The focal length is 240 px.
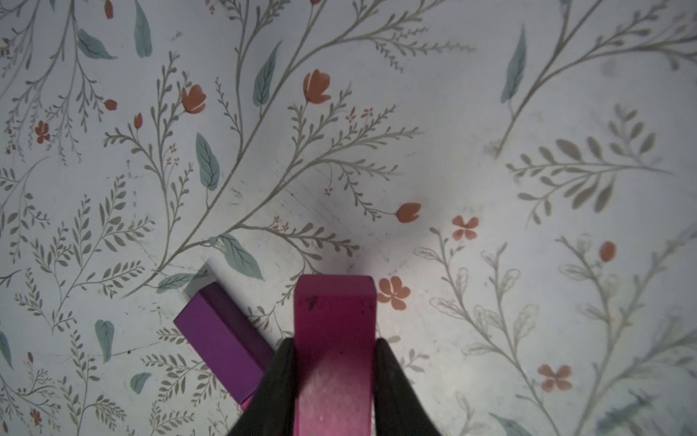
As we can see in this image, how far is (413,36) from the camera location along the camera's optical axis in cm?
11.1

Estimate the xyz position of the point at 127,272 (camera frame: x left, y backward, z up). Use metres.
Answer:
(0.143, -0.166, -0.037)

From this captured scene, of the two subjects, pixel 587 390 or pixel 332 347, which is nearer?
pixel 332 347

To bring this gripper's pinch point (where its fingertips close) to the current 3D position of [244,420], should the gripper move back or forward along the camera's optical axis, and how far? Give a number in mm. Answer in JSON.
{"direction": "back", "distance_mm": 35}

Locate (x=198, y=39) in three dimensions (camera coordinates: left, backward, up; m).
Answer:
(0.078, -0.136, 0.091)

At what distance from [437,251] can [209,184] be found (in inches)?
5.14

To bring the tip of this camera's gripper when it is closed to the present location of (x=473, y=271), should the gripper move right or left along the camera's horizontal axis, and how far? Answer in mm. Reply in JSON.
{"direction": "right", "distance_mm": 64}

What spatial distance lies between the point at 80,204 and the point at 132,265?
56 mm

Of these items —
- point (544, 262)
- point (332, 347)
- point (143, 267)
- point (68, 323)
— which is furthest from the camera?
point (68, 323)

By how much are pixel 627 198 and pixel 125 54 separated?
0.266 meters

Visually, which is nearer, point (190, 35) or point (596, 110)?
point (596, 110)

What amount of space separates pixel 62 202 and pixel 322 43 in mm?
209

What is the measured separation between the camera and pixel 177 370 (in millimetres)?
165

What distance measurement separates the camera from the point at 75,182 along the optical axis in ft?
0.554

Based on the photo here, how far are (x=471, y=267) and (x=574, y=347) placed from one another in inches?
2.13

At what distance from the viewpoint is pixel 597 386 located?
109 millimetres

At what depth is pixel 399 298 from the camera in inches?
4.94

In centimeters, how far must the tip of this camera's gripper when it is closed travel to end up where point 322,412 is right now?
1.8

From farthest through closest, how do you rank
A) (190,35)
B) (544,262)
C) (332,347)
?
(190,35) → (544,262) → (332,347)

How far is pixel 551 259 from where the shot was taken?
10.8cm

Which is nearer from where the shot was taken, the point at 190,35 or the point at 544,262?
the point at 544,262

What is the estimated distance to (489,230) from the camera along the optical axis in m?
0.113

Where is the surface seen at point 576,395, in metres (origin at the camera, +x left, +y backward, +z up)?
(-0.109, -0.111, -0.077)

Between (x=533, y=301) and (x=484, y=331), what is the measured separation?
0.025 m

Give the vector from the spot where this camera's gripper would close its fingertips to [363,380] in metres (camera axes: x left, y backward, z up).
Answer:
(-0.008, 0.012, -0.002)

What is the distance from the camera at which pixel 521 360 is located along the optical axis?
115 millimetres

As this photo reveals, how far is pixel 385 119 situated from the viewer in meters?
0.118
